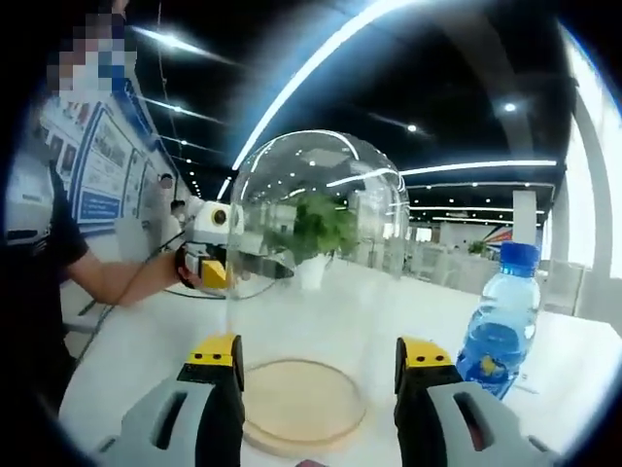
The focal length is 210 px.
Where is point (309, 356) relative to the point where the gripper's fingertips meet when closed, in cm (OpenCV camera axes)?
(-2.6, 11.8, 14.1)

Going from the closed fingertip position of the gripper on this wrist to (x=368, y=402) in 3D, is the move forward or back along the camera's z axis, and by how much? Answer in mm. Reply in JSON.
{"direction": "forward", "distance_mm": 61}

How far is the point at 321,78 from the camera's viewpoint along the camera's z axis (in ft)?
6.853

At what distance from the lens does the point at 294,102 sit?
263.6 cm

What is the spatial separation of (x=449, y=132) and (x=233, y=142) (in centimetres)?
413.6

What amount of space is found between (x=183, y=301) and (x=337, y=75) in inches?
110.40

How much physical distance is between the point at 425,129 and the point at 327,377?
3.547 meters

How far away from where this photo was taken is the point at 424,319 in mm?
472

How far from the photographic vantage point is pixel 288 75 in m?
2.009

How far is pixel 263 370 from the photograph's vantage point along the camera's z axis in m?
0.220

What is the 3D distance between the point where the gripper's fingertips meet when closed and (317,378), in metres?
0.152

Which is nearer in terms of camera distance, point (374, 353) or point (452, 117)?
point (374, 353)

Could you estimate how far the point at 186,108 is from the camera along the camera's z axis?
8.190ft

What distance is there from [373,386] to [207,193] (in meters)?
6.705

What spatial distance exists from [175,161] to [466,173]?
702.5 cm

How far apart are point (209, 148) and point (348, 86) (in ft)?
11.284

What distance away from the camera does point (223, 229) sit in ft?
0.971

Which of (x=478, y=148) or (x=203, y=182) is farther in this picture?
(x=203, y=182)

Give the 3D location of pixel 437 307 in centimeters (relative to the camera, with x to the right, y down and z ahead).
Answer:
(38.4, 22.3, 56.4)

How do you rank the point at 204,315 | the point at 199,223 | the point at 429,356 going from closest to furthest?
1. the point at 429,356
2. the point at 199,223
3. the point at 204,315

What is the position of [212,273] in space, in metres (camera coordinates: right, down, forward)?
(-0.119, 0.039, 0.205)

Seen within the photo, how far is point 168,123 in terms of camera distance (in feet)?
9.036

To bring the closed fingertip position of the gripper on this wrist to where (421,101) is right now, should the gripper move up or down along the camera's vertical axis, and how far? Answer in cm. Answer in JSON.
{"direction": "up", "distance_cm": 195.0}

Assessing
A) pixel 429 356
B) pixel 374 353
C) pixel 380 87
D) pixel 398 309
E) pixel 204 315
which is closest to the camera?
pixel 429 356

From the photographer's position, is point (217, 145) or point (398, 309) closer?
point (398, 309)

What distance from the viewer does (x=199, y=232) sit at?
10.53 inches

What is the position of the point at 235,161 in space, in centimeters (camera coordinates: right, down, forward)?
(-212.4, -195.2, 464.5)
